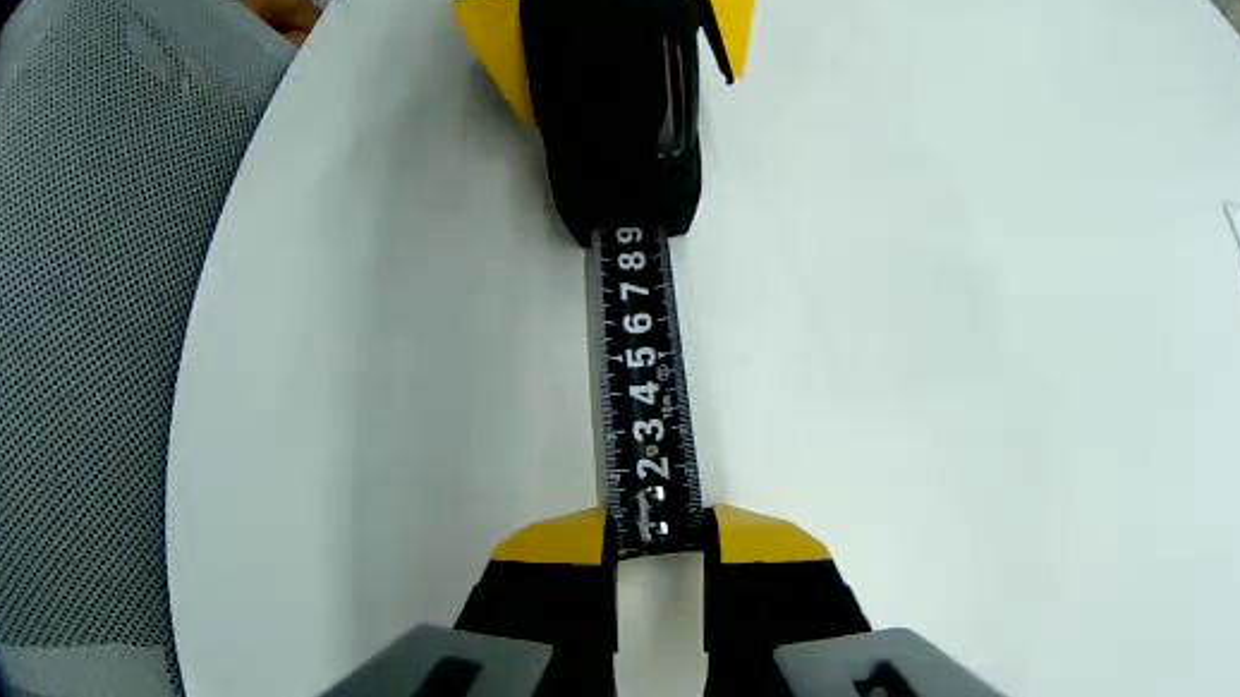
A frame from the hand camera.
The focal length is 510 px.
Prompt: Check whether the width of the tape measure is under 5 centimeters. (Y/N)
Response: Y

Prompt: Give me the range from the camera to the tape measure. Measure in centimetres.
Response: Somewhere near 13.3 centimeters.

